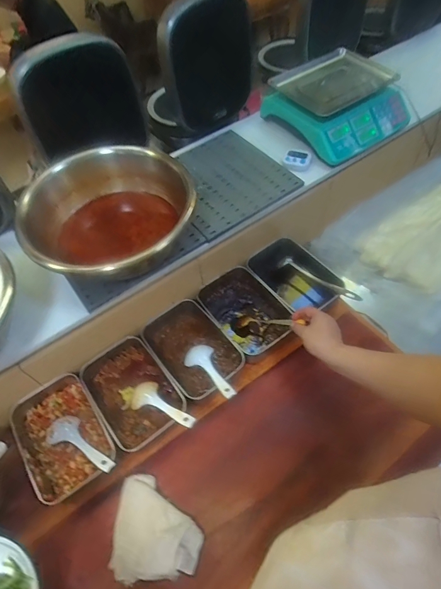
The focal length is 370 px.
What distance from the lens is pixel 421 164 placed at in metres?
1.262

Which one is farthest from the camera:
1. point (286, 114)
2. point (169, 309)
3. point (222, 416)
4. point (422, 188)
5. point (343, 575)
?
point (422, 188)

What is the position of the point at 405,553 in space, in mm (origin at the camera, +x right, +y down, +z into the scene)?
(125, 174, 247)

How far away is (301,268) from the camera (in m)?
0.930

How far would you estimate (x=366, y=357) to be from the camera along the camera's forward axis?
0.617 meters

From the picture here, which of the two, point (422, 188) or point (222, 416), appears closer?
point (222, 416)

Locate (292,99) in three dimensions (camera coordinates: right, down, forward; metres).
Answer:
(0.183, -0.497, 0.934)

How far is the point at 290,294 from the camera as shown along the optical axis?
0.984 metres

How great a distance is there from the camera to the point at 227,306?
0.902 meters

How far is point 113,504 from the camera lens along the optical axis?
696 millimetres

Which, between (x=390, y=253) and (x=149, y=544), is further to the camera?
(x=390, y=253)

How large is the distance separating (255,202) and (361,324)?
1.274ft

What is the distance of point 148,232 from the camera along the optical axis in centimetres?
76.8

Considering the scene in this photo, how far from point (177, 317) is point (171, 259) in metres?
0.163

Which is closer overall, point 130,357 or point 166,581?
point 166,581

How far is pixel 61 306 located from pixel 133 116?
0.470 meters

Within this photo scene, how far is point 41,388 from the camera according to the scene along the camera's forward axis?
770mm

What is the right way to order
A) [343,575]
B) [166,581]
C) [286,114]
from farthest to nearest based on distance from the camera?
1. [286,114]
2. [166,581]
3. [343,575]

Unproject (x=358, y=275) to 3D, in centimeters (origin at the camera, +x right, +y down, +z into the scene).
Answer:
(38.9, -5.4, 102.8)

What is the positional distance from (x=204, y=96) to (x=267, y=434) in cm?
81.9

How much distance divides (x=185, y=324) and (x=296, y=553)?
56.6cm

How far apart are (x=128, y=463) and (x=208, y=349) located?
280 mm

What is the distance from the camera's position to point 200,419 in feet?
2.509
